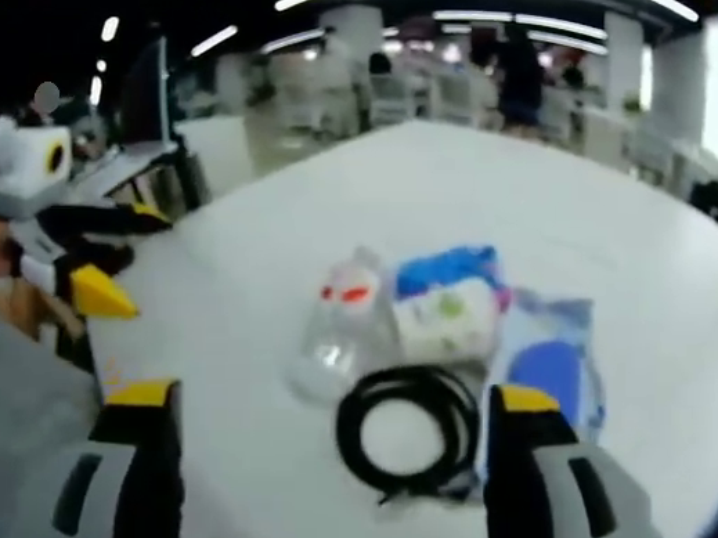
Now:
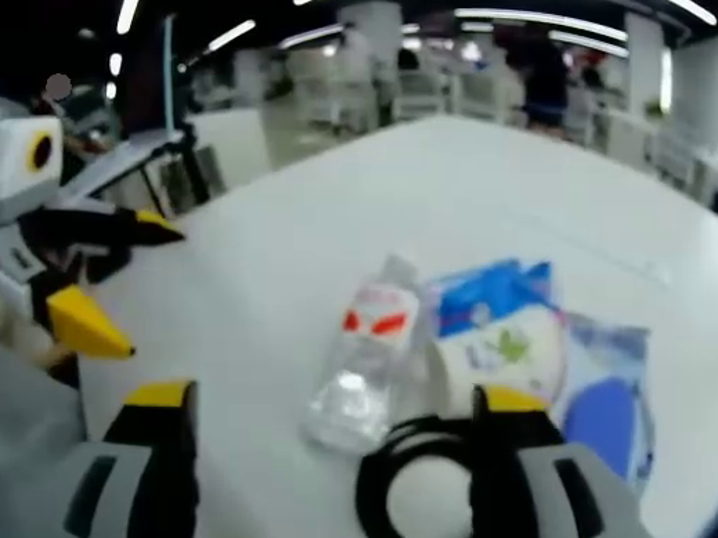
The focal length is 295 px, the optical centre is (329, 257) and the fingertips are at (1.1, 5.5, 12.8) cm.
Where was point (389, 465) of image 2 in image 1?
[361, 406]
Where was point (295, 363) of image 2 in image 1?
[281, 330]
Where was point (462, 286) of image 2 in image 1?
[416, 265]
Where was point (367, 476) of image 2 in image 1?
[344, 415]
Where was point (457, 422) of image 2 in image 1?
[411, 370]
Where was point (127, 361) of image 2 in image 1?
[133, 321]
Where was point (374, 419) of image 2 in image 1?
[346, 369]
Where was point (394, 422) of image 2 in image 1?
[363, 372]
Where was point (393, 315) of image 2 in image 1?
[358, 287]
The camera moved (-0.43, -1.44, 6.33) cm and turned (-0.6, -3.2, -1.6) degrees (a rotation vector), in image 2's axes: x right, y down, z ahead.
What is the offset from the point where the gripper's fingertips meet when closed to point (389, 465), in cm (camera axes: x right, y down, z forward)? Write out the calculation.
Same point in image 1: (361, 406)
Lens distortion: too large to triangulate
Estimated depth ≈ 14.9 cm
Right of the camera ≈ 3.8 cm
Down from the camera ≈ 13.1 cm
Offset = (right, down, depth) − fingertips = (3.8, 13.1, 14.9) − (1.1, 5.5, 12.8) = (2.7, 7.6, 2.1) cm
Between the fingers? no
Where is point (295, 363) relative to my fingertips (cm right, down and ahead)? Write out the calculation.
Same point in image 1: (281, 330)
Lens distortion: small
Without the rotation = (281, 330) rotated by (0.6, 3.2, 1.6) degrees = (296, 325)
Disparity in y = 325 − 363 = -38 px
Pixels from centre = 325 − 257 = 68 px
Depth = (focal length × move down − pixels from centre × move ahead) / disparity = (295 × (-1.44) − 68 × 6.33) / (-38) = (-424.8 − 430.44) / (-38) = -855.24 / (-38) = 22.5 cm
Right of the camera ≈ -2.8 cm
Down from the camera ≈ 8.5 cm
Offset = (right, down, depth) − fingertips = (-2.8, 8.5, 22.5) − (1.1, 5.5, 12.8) = (-3.9, 3.0, 9.7) cm
Between the fingers? no
